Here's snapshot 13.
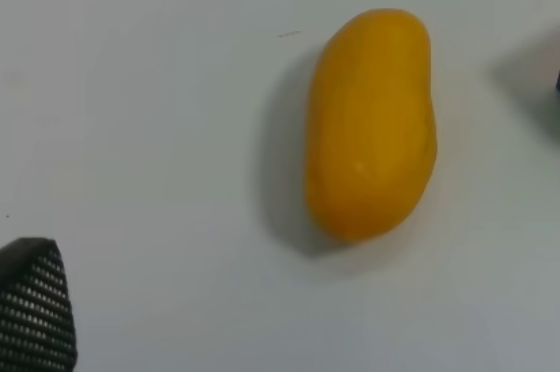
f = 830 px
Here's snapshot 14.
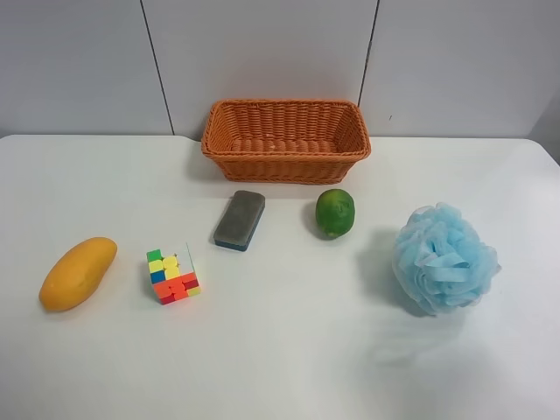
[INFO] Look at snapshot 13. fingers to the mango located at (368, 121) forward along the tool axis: 182 mm
